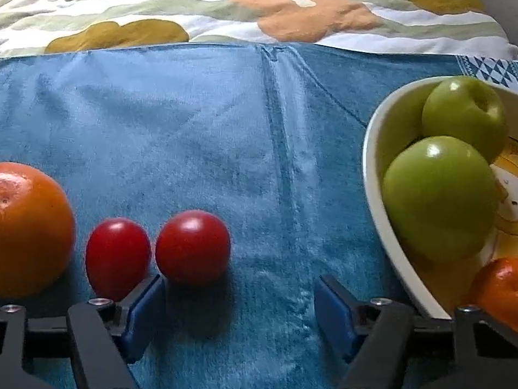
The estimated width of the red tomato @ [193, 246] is 3 centimeters.
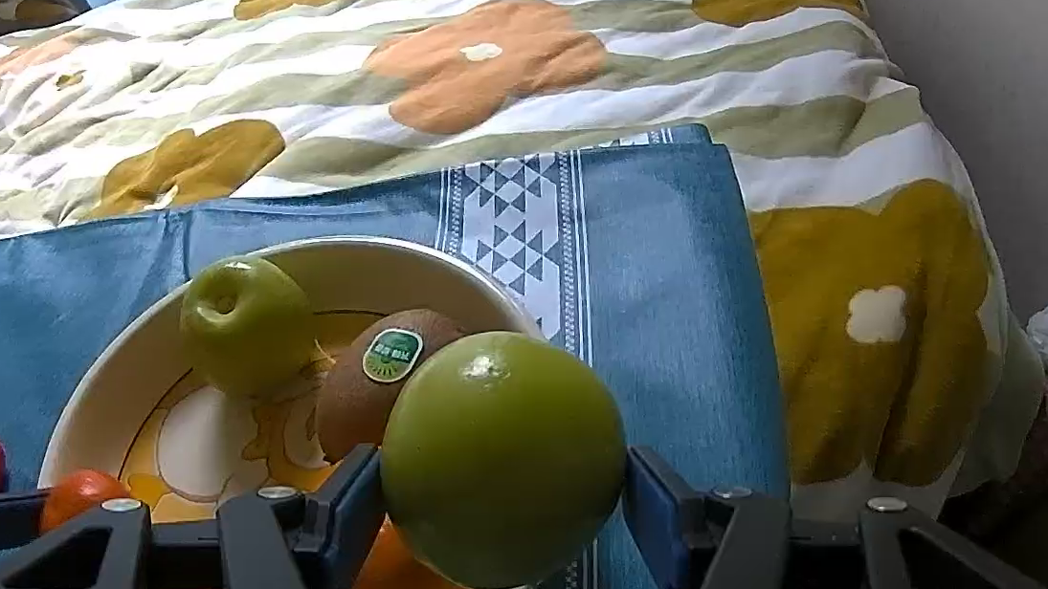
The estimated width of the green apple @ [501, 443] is 4 centimeters.
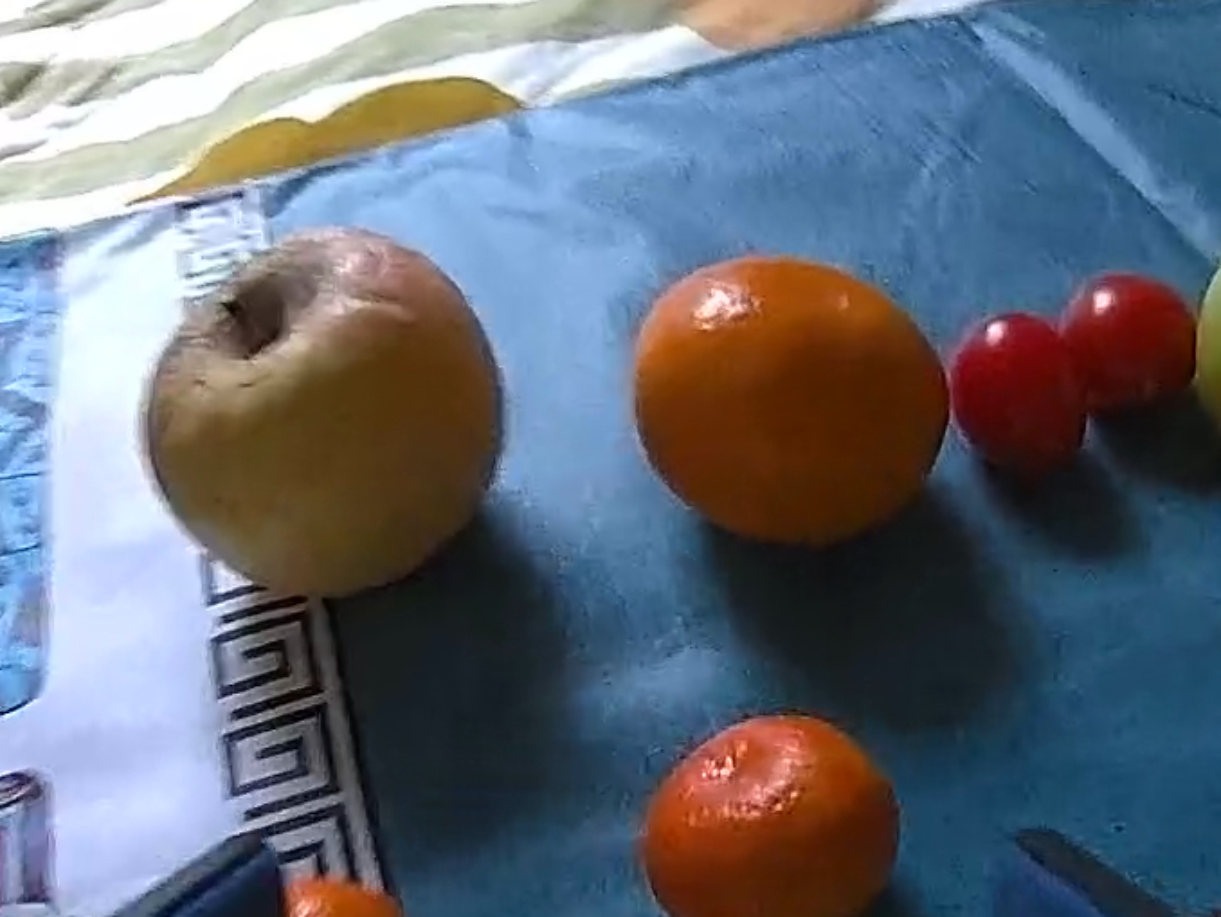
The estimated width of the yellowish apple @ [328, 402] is 7 centimeters.
